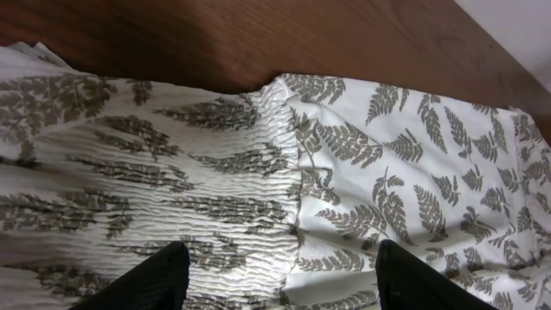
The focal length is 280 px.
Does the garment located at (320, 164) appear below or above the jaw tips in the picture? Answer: above
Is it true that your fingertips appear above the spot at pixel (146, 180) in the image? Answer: no
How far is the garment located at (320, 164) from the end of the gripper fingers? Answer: 6 inches
